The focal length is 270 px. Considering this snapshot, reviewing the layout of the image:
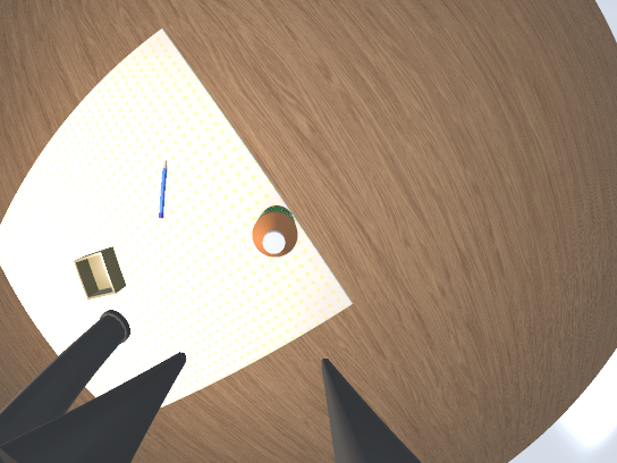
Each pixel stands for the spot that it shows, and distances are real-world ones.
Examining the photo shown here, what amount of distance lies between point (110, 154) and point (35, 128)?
1254 millimetres

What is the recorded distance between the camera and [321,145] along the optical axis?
109.4 cm

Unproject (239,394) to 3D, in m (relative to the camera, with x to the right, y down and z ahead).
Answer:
(-0.377, 0.900, 1.286)

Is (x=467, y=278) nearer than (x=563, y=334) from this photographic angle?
Yes

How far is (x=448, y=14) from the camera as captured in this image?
1008mm

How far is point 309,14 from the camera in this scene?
3.187 ft

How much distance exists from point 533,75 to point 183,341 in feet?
7.220

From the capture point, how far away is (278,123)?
1060 millimetres

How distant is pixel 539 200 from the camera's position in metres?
1.250

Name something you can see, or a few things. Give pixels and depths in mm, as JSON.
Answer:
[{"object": "bottle", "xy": [275, 237], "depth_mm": 358}, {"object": "bin", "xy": [98, 275], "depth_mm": 507}, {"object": "pencil", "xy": [162, 191], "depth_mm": 486}]

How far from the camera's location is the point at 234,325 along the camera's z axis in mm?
562

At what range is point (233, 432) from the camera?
1346 mm

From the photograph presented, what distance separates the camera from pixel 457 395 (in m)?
1.465

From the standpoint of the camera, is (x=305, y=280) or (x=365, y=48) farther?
(x=365, y=48)

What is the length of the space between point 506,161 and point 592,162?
118.2 cm

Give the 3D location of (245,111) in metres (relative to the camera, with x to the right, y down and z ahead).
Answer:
(-0.257, -0.500, 1.038)

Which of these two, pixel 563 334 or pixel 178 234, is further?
pixel 563 334

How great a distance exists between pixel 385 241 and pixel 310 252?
0.732 m
